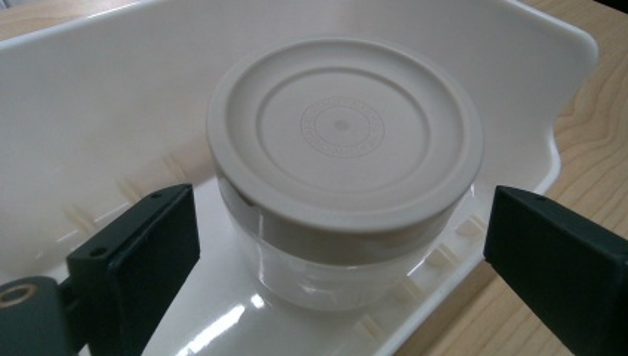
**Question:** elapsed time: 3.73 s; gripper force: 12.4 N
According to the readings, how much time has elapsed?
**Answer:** 3.73 s

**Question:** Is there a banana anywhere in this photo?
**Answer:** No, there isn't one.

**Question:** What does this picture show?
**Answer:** A round, clear container with a pale lid sits in a white plastic tray on a wood-grain surface, with dark gripper fingers on either side.

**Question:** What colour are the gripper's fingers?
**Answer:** The gripper's fingers are black.

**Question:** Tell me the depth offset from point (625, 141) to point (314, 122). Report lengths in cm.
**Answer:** -12.1

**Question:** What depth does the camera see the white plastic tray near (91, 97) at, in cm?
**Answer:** 12.9

